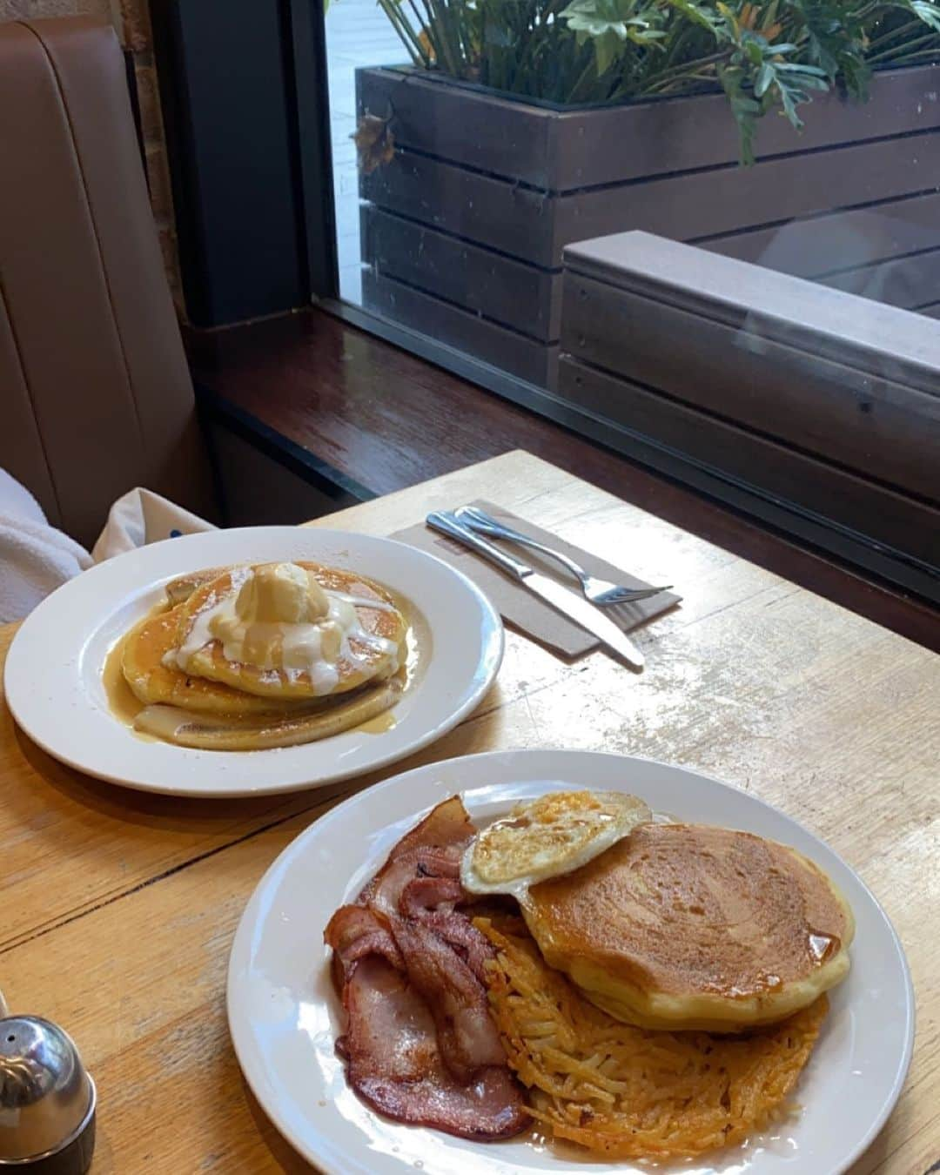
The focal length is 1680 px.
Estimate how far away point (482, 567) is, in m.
0.973
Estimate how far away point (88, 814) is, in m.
0.797
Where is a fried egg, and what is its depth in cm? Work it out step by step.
Pixel: (547, 840)
Opposite edges: (460, 876), (641, 801)
Size in the image = √((641 - 460)² + (876 - 801)²) = 196 px
Physical size ≈ 8.4 cm
Depth = focal length × physical size / size in the image = 1680 × 8.4 / 196 = 72.0 cm
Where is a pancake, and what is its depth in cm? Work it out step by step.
Pixel: (695, 929)
Opposite edges: (527, 920), (851, 936)
Size in the image = √((851 - 527)² + (936 - 920)²) = 324 px
Physical size ≈ 13.3 cm
Depth = focal length × physical size / size in the image = 1680 × 13.3 / 324 = 69.0 cm
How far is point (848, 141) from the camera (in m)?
1.294
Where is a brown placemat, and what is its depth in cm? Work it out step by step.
Pixel: (526, 600)
Opposite edges: (396, 533), (643, 621)
Size in the image = √((643 - 396)² + (621 - 533)²) = 262 px
Physical size ≈ 14.7 cm
Depth = focal length × physical size / size in the image = 1680 × 14.7 / 262 = 94.3 cm
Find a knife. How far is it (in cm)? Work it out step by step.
Pixel: (543, 587)
Opposite edges: (433, 513), (644, 658)
Size in the image = √((644 - 433)² + (658 - 513)²) = 256 px
Physical size ≈ 14.4 cm
Depth = focal length × physical size / size in the image = 1680 × 14.4 / 256 = 94.5 cm
